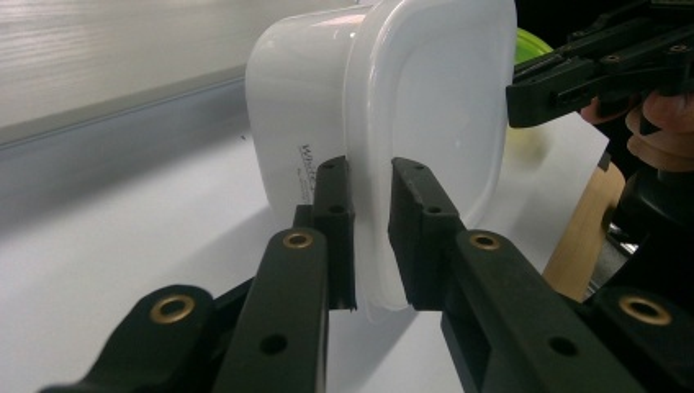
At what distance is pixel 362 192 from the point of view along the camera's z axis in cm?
11.5

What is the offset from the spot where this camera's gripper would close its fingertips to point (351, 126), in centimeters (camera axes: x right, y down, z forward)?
(-0.9, -2.3, -0.3)

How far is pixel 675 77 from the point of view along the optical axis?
0.16 m

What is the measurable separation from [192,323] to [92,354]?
11.7 cm

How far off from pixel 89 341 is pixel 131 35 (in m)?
0.18

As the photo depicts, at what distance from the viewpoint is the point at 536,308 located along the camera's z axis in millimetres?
56

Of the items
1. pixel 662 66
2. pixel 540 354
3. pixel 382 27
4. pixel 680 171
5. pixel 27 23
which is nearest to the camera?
pixel 540 354

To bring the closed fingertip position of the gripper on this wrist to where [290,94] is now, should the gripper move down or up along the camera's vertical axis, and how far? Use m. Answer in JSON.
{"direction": "up", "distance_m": 0.041}

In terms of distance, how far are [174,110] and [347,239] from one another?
180 millimetres

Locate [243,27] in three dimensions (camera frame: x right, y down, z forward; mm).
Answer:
(-77, -126, 263)

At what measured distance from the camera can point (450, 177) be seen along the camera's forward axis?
0.609 ft

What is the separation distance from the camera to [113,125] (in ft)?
0.63

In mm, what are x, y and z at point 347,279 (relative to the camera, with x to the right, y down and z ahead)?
(0, 19, 83)

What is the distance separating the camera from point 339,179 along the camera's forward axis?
3.86 inches

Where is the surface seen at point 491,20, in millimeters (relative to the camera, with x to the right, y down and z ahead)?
(67, -82, 164)

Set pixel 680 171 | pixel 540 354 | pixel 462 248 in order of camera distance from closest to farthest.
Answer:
1. pixel 540 354
2. pixel 462 248
3. pixel 680 171

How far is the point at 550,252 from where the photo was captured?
272 mm

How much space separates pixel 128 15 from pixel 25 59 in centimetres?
6.9

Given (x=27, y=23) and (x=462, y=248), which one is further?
(x=27, y=23)

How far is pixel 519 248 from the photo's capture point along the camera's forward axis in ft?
0.86

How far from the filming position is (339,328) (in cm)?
17.8

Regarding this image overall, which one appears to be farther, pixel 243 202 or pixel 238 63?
pixel 238 63

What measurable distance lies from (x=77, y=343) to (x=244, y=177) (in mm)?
107

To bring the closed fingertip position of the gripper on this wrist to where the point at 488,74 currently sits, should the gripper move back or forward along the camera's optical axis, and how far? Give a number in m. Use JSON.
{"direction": "forward", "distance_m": 0.065}

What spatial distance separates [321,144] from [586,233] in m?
0.28

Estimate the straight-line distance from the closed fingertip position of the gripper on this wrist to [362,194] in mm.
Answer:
7

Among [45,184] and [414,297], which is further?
[45,184]
